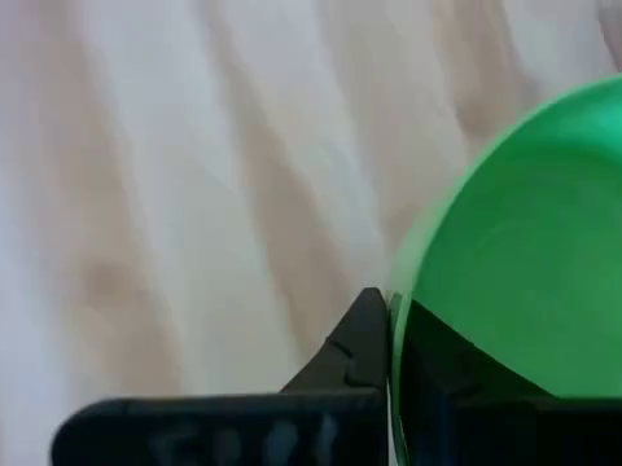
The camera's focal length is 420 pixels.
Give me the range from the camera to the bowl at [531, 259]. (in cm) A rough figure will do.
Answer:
13
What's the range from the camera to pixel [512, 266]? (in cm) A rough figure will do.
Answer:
13
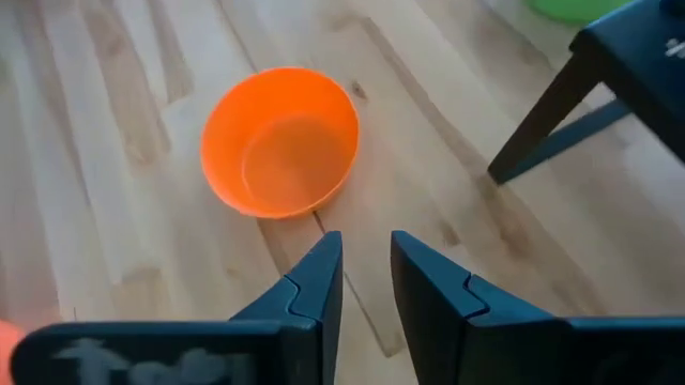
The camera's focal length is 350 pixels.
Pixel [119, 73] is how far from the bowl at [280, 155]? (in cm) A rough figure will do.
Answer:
21
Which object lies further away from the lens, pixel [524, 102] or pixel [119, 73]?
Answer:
pixel [119, 73]
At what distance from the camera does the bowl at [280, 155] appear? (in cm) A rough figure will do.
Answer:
30
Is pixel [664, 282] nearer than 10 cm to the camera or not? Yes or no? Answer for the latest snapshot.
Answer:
no
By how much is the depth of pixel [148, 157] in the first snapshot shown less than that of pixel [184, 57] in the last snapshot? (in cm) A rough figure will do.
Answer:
18
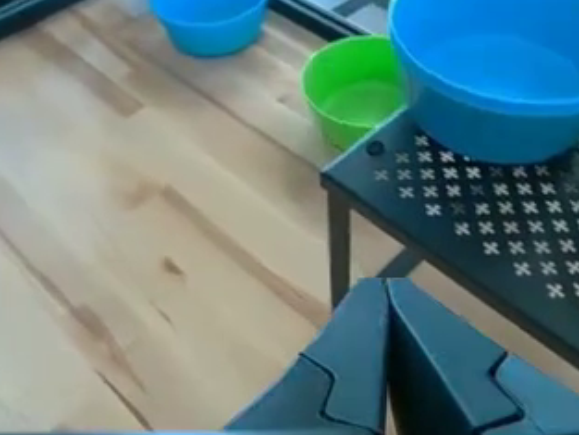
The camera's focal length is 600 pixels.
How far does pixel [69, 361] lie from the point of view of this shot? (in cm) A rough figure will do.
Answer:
41
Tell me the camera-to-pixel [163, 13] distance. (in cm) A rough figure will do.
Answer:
61
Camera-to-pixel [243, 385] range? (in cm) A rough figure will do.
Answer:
39
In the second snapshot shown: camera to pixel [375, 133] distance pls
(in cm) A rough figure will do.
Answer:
29
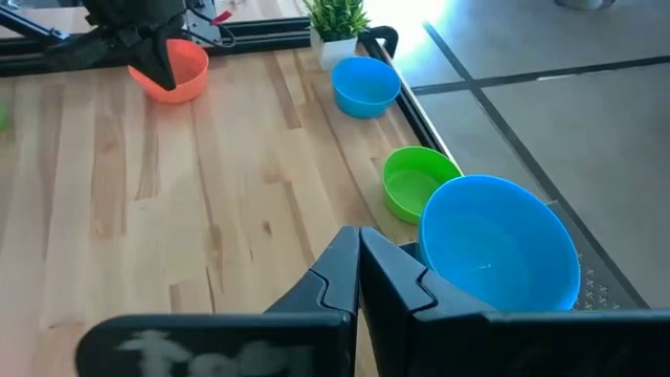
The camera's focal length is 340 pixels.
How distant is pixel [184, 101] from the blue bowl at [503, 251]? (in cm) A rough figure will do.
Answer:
51
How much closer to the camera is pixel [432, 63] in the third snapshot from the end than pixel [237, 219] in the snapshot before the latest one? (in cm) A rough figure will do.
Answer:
17
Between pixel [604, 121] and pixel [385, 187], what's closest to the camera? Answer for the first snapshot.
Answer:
pixel [604, 121]
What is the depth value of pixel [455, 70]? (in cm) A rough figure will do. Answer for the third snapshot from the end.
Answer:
30
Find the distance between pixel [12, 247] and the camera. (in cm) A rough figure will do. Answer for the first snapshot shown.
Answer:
16
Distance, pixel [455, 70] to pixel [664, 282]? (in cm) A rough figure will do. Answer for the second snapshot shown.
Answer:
21
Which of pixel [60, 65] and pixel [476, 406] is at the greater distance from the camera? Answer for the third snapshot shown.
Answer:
pixel [60, 65]
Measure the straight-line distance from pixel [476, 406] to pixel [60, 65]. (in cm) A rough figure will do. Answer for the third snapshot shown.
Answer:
63
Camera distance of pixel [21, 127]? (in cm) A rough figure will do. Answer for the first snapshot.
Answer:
17
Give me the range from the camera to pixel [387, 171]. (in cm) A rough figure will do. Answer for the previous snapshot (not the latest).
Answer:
29
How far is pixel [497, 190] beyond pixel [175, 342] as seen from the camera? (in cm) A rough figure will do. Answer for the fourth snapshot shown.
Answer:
25
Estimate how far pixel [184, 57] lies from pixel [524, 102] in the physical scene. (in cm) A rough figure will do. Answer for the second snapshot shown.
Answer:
32
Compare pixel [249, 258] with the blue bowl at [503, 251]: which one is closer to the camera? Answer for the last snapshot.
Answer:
blue bowl at [503, 251]
